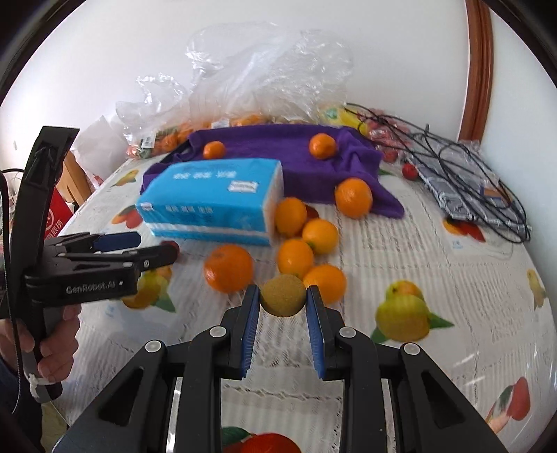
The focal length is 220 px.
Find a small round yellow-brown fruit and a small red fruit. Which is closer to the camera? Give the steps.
Small round yellow-brown fruit: pixel (283, 294), depth: about 10.9 cm
Small red fruit: pixel (409, 170), depth: about 28.7 cm
Comparison: 10.9 < 28.7
Answer: small round yellow-brown fruit
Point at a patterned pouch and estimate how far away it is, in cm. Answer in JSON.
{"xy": [463, 185], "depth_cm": 25.4}
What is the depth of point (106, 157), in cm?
46.2
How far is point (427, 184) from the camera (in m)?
0.27
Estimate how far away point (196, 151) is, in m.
0.39
